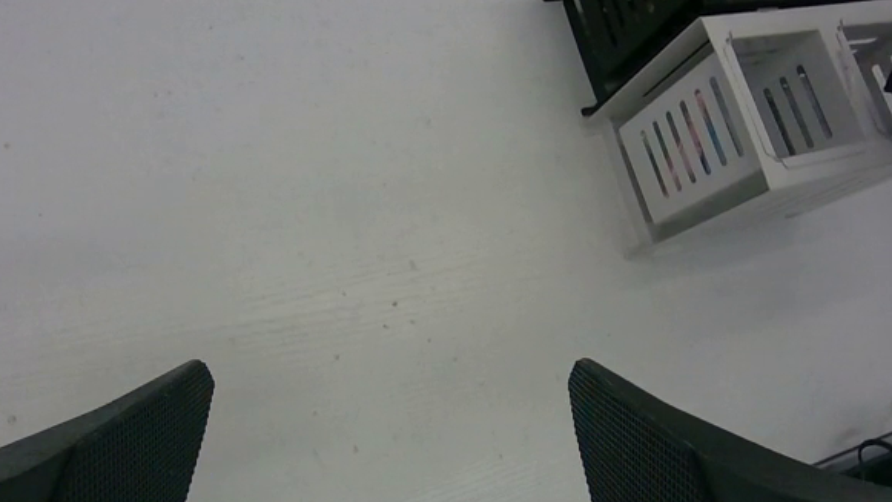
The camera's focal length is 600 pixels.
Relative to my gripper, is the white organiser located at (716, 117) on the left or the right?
right

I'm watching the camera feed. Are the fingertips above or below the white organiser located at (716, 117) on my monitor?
below

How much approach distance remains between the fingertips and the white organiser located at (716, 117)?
23.2 centimeters

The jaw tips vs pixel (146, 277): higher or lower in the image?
lower

